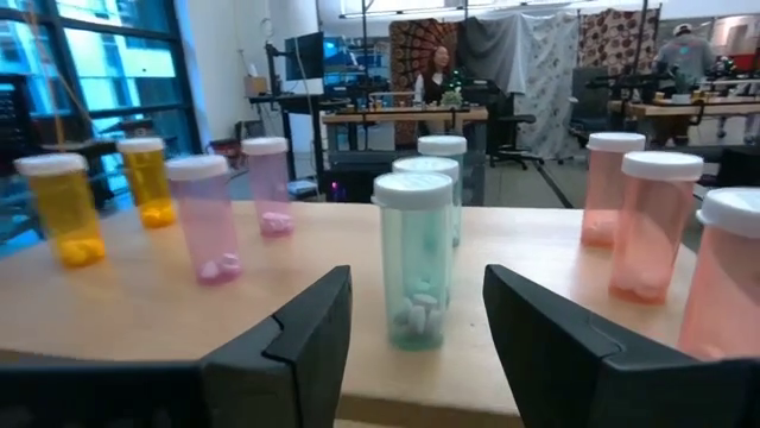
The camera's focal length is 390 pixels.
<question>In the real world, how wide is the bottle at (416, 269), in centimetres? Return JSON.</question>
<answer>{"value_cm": 2.5}</answer>
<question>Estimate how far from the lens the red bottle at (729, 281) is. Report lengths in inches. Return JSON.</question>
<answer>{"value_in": 4.0}</answer>
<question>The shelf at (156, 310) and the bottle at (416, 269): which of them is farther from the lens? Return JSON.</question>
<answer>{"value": "shelf"}</answer>
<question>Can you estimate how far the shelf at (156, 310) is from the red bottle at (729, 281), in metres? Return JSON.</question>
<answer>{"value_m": 0.211}</answer>
